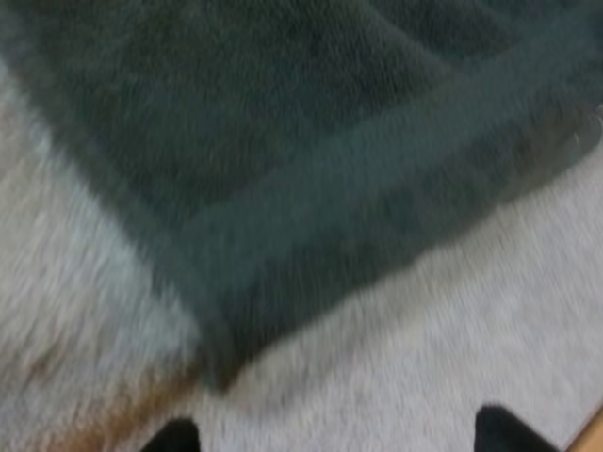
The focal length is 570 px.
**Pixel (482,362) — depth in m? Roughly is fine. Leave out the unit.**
0.25

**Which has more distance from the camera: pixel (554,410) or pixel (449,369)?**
pixel (554,410)

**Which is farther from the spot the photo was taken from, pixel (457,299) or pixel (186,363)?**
pixel (457,299)

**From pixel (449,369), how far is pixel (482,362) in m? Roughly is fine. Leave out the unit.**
0.02

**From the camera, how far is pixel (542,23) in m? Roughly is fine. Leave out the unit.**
0.27

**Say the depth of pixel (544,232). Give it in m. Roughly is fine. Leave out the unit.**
0.27

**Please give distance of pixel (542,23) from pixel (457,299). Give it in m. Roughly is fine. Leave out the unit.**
0.14

